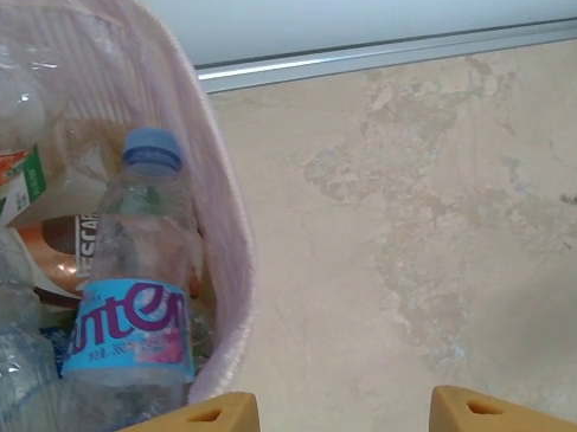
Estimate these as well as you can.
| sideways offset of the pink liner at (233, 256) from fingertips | Left: 45 millimetres. |
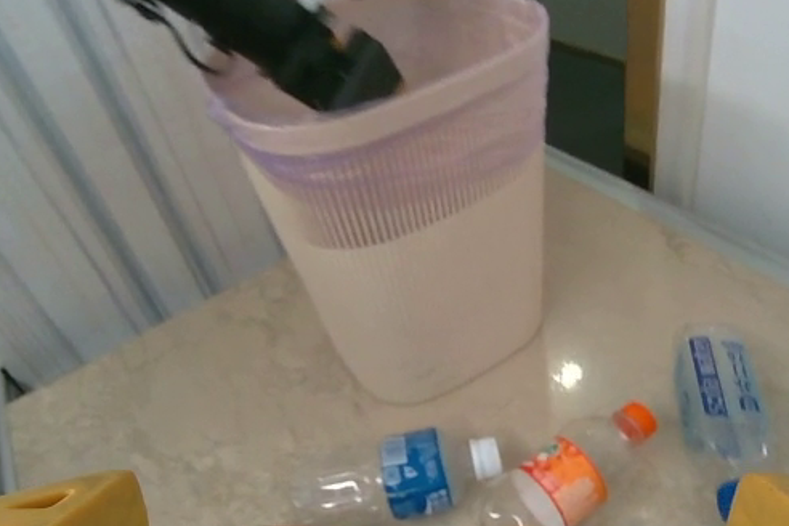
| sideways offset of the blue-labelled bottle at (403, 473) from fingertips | Left: 24 millimetres. |
